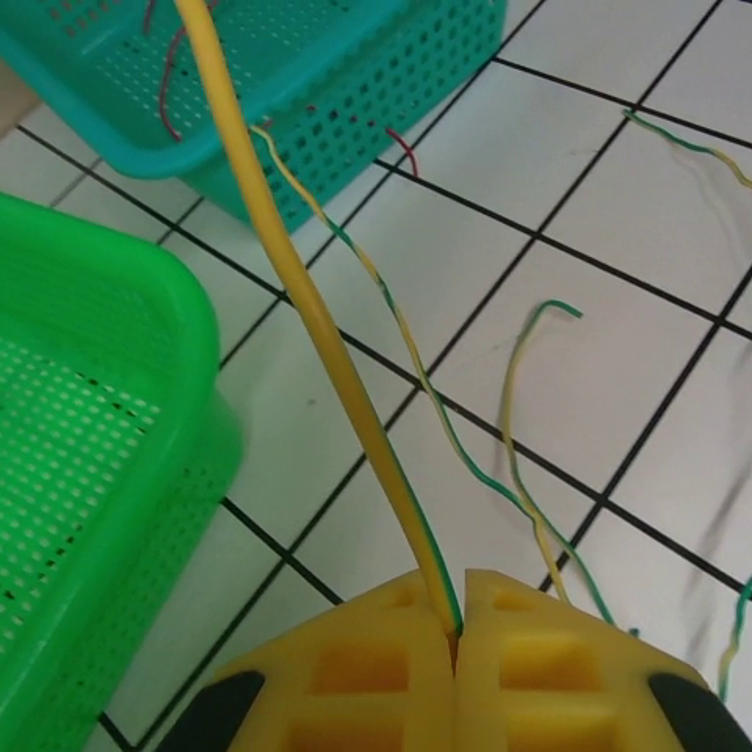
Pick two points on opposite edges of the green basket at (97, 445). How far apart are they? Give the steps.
True size ≈ 20.5 cm
Opposite edges: (95, 227), (95, 721)
Size in the image = 721 − 227 = 494 px
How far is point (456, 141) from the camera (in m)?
0.361
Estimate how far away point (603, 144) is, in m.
0.337
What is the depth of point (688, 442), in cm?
26.2
